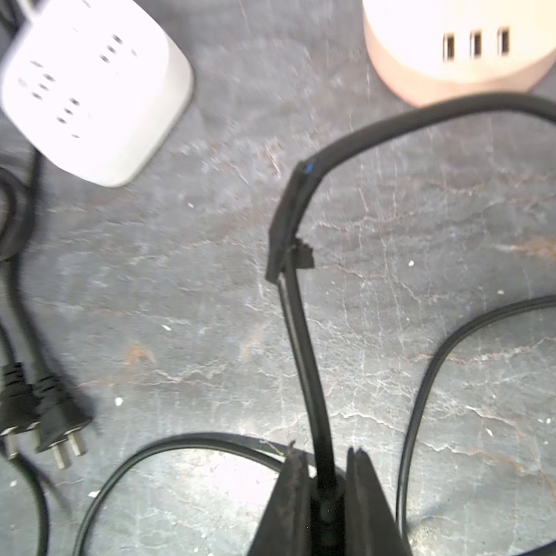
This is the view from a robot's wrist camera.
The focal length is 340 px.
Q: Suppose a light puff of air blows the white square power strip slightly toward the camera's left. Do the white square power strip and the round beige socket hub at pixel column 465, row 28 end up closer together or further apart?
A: Further apart.
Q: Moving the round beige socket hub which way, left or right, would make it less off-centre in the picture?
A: Left.
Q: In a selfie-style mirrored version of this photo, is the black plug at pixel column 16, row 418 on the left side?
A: No.
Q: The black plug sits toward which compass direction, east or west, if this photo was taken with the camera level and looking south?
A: East.
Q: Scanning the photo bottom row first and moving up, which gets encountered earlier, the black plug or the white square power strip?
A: The black plug.
